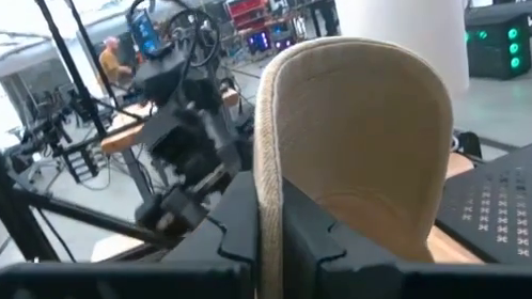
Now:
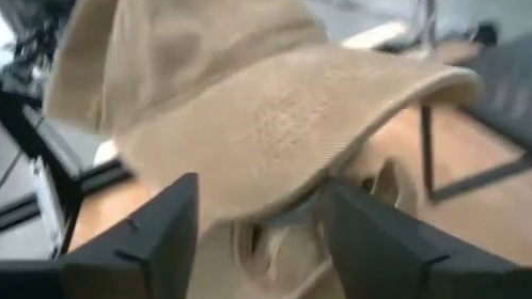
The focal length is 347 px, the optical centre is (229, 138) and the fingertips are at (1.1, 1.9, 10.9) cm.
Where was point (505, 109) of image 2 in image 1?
[488, 233]
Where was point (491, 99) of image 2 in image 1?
[475, 223]
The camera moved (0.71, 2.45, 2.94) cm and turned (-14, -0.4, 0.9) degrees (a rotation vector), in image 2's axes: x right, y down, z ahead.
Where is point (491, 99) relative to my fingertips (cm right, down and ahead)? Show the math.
Match in image 1: (475, 223)
Lens distortion: small
Corrected for the turn = (475, 223) rotated by (14, 0.4, -0.9) degrees = (472, 133)
Shift in y = 133 - 99 = 34 px
Pixels from centre = 133 - 138 = -5 px
Depth = (focal length * move down - pixels from centre * move ahead) / shift = (347 * 2.45 - (-5) * 2.94) / 34 = (850.15 - (-14.7)) / 34 = 864.85 / 34 = 25.4 cm
Right of the camera: about 19.5 cm
Down from the camera: about -2.9 cm
From the fingertips = (right, down, depth) - fingertips = (19.5, -2.9, 25.4) - (1.1, 1.9, 10.9) = (18.4, -4.8, 14.5) cm
Between the fingers? no
